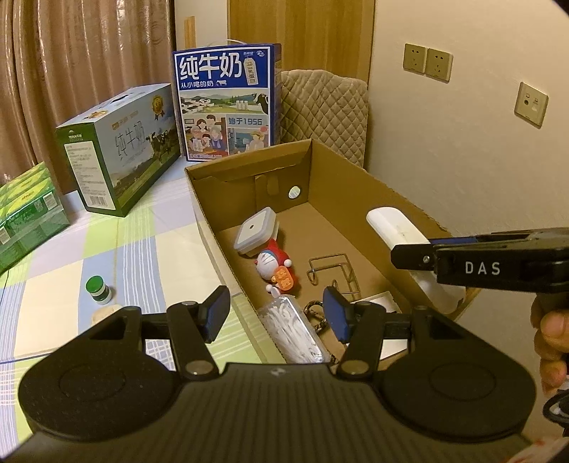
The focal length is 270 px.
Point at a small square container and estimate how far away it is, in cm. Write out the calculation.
Position in the image: (261, 227)
Edges: (235, 250), (276, 217)
Apparent span = √((276 - 235)² + (250 - 217)²) = 53 px
Real span ≈ 7.6 cm
Depth = focal length × real span / apparent span = 270 × 7.6 / 53 = 38.7 cm
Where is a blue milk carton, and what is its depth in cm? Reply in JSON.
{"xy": [228, 105], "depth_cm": 52.7}
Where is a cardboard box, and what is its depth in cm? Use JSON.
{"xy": [121, 143], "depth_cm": 42.1}
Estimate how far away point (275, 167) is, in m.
0.412
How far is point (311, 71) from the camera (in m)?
0.653
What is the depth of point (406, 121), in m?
0.746
